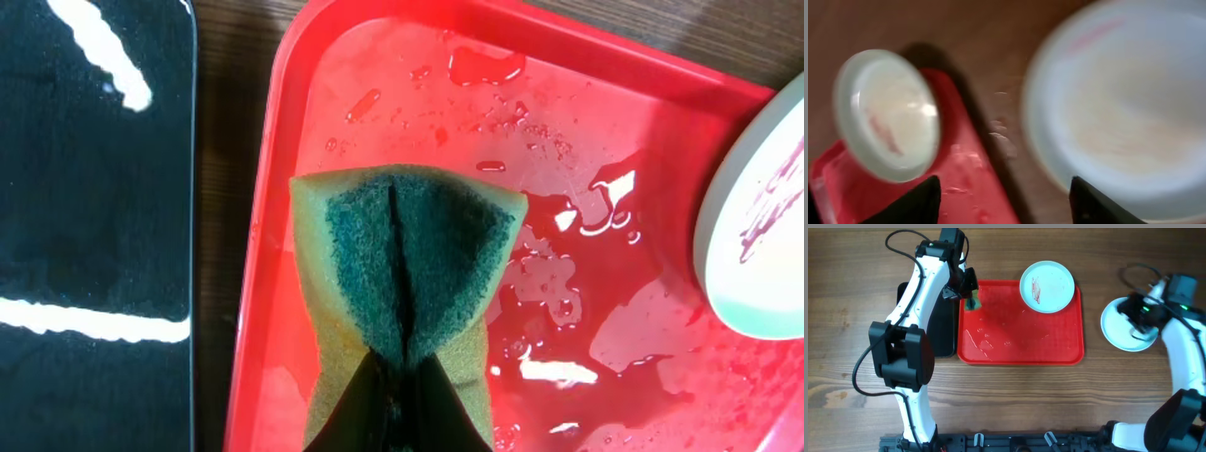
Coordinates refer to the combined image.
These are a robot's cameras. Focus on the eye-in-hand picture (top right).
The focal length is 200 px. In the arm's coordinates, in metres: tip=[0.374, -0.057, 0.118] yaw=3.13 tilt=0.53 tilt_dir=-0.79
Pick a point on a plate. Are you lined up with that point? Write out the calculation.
Plate: pixel (886, 115)
Where the gripper would land: (1051, 137)
Gap right in the image ≈ -0.238 m
Gap up in the image ≈ 0.013 m
Image right, in the arm's axes = (cos(yaw), sin(yaw)) = (cos(3.13), sin(3.13)) = (-1.000, 0.012)
Image up, in the arm's axes = (-sin(yaw), cos(yaw)) = (-0.012, -1.000)
Move = gap right × image right + gap up × image up = -0.238 × (-1.000, 0.012) + 0.013 × (-0.012, -1.000) = (0.238, -0.016) m
Goal = tip + move = (0.374, -0.057) + (0.238, -0.016) = (0.612, -0.073) m
Length of the move = √(0.238² + (-0.016)²) = 0.239 m
Lined up (within 0.02 m)? 0.239 ≥ 0.02, so no
